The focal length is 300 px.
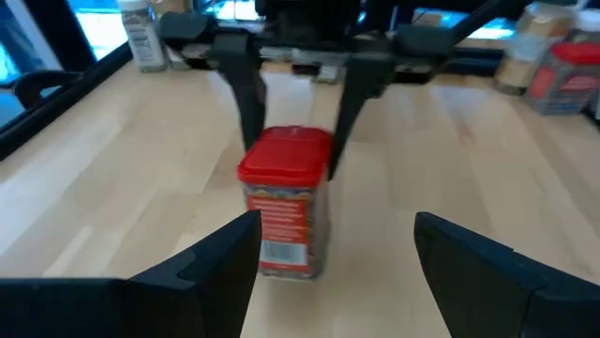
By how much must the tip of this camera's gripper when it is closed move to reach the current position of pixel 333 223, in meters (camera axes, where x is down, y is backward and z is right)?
(0.029, -0.173, 0.018)

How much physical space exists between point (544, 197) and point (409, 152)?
14.1cm

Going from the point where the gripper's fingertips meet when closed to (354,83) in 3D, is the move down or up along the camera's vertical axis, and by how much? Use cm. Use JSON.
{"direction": "up", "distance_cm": 7.3}

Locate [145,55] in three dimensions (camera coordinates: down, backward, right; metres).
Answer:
(-0.184, -0.477, -0.249)

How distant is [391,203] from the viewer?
0.988ft

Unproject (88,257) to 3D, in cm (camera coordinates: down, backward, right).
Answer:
(7.2, -25.4, -18.1)

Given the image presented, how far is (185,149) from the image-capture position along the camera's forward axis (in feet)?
1.168

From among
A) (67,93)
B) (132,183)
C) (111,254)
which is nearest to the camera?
(111,254)

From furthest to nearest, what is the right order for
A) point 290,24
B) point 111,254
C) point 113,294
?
point 111,254, point 290,24, point 113,294

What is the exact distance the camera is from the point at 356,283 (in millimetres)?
242

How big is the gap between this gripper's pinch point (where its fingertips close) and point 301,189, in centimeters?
5.7

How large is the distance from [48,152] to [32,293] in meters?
0.414

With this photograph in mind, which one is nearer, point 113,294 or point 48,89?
point 113,294

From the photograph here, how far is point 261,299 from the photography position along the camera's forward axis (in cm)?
23.2

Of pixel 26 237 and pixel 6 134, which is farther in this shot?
pixel 6 134

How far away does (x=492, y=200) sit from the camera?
30.4 cm

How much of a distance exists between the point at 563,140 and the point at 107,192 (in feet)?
1.754

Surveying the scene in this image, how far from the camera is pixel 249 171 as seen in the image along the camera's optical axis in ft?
0.547

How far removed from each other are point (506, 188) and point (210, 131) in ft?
1.129

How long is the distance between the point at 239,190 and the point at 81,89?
31.6 cm

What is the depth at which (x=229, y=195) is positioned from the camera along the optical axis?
30.6 centimetres

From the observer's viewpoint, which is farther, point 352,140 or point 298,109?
point 298,109

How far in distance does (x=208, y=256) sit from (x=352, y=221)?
228 mm

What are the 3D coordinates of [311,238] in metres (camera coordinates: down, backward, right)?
(0.040, -0.185, 0.005)

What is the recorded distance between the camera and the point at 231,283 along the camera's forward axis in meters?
0.075

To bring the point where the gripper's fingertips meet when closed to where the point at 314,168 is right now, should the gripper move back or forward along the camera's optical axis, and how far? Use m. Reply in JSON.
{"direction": "forward", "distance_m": 0.057}

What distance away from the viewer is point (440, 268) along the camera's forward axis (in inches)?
3.47
